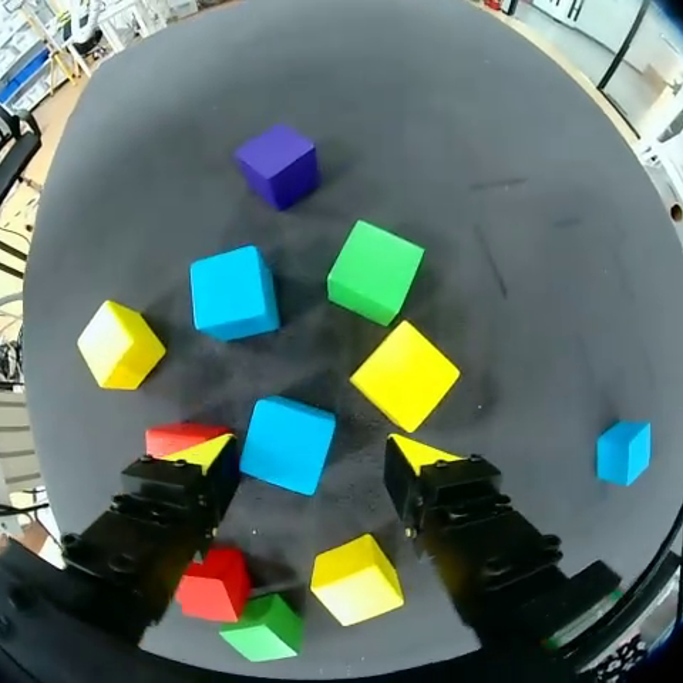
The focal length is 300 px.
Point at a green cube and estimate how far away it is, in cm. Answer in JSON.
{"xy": [377, 272], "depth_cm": 11.1}
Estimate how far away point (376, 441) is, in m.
0.127
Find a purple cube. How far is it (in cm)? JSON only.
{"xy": [278, 164], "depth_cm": 12.5}
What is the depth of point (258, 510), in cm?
12.4
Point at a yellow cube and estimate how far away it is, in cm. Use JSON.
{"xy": [407, 374], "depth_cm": 10.2}
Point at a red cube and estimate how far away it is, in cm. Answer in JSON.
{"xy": [178, 434], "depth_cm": 10.3}
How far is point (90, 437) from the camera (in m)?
0.135
